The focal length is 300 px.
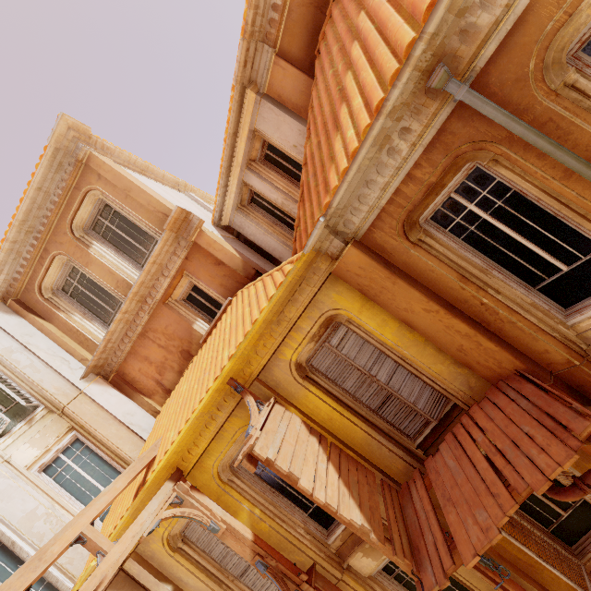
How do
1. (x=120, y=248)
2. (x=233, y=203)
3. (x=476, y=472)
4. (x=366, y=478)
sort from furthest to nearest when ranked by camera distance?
(x=233, y=203), (x=120, y=248), (x=366, y=478), (x=476, y=472)

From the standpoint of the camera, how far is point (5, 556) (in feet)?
21.9

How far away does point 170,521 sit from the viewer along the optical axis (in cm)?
666

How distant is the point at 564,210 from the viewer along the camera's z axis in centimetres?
357

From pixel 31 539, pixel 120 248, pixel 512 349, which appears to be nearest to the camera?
pixel 512 349

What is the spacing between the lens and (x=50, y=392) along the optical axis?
8.23 m

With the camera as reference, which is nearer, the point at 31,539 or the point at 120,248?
the point at 31,539

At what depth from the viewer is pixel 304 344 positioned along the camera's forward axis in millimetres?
5746

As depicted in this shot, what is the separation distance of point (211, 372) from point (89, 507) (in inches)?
109

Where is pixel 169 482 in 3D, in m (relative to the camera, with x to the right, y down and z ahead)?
(-2.52, 3.73, 5.90)

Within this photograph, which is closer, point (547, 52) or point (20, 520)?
point (547, 52)

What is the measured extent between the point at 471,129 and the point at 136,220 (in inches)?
326

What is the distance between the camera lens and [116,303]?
30.1 feet

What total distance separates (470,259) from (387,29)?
3.24 meters

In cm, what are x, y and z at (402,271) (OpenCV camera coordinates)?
(180, -41, 499)

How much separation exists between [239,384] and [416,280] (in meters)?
3.74

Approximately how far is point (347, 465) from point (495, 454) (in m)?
2.34

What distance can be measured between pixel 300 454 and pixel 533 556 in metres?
4.69

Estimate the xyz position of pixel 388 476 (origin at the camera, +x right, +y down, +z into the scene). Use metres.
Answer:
(1.78, 3.49, 5.68)

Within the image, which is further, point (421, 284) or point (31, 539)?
point (31, 539)

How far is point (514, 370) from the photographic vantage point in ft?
15.9

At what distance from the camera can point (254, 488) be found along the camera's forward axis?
21.4ft

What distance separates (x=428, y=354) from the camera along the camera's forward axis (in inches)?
213
